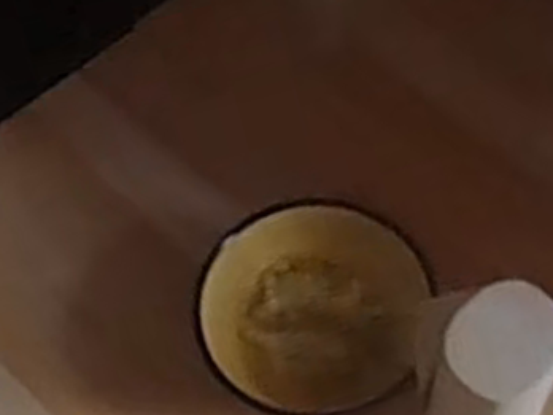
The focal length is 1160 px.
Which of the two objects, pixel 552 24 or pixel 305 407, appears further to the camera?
pixel 552 24

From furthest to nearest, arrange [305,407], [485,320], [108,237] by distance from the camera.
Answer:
1. [108,237]
2. [305,407]
3. [485,320]

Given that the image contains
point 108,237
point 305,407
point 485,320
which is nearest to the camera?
point 485,320

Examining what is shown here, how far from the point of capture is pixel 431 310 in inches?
32.44

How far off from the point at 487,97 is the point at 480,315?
27.7 cm

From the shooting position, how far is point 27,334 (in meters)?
0.936

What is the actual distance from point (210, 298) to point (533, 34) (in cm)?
37.6

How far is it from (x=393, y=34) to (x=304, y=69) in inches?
3.35

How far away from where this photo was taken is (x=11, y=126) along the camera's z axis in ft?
3.383

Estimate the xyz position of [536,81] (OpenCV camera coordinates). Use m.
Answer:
(0.222, -0.108, 0.980)

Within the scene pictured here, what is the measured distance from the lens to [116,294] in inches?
37.59

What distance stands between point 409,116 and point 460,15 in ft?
0.377

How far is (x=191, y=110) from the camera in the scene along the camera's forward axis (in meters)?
1.021

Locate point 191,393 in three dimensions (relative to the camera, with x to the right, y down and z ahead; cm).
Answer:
(-6.4, 14.1, 90.0)

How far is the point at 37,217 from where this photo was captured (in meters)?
0.993

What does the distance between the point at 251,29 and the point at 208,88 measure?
0.065m

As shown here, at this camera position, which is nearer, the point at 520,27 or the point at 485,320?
the point at 485,320

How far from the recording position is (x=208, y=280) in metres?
0.860

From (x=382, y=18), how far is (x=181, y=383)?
363 mm

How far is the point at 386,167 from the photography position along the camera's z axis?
95.7 cm

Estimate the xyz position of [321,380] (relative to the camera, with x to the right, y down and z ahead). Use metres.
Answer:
(0.034, 0.130, 0.878)

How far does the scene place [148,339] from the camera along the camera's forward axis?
0.929m

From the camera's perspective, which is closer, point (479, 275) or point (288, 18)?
point (479, 275)
